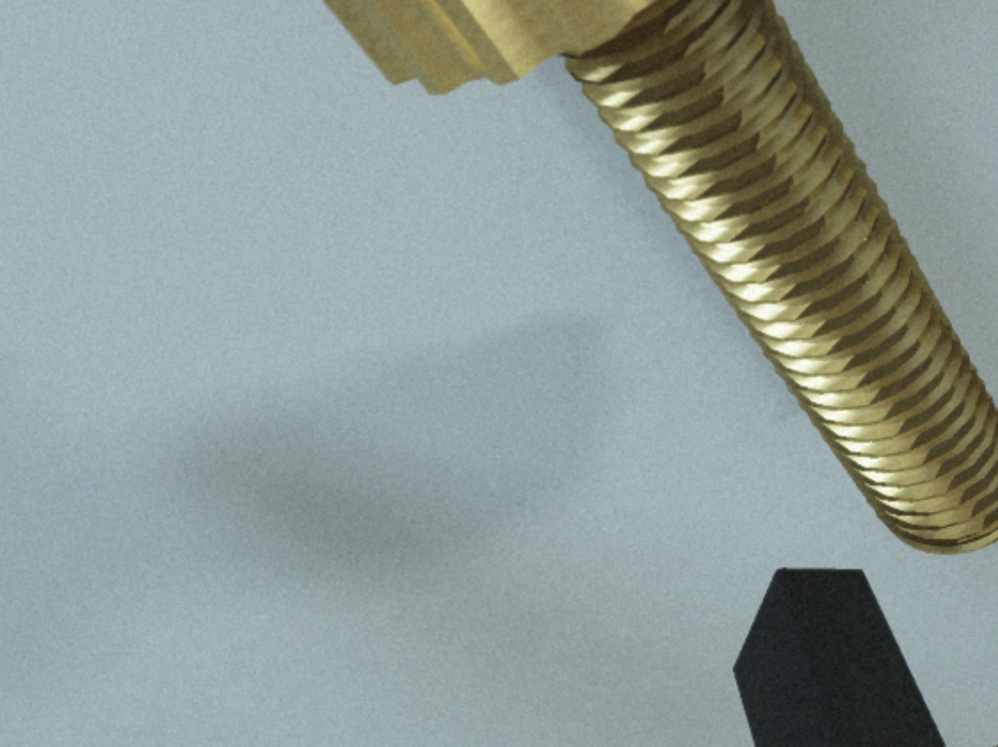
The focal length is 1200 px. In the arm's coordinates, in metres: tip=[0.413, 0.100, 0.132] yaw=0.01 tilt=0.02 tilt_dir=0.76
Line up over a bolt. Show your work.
Bolt: pixel (698, 146)
Spot straight below the gripper: (306, 317)
Offset right in the image: about 0.030 m
Offset up in the image: about 0.040 m
Image right, in the arm's axes = (cos(yaw), sin(yaw)) = (cos(0.01), sin(0.01)) = (1.000, 0.010)
Image up, in the arm's axes = (-sin(yaw), cos(yaw)) = (-0.010, 1.000)
Move = offset right * image right + offset up * image up = 0.030 * (1.000, 0.010) + 0.040 * (-0.010, 1.000) = (0.030, 0.040) m
Goal = tip + move = (0.413, 0.100) + (0.030, 0.040) = (0.443, 0.140) m
Distance to move = sqrt(0.030^2 + 0.040^2) = 0.050 m
Lined up before moving (within 0.02 m)? 0.050 >= 0.02, so no
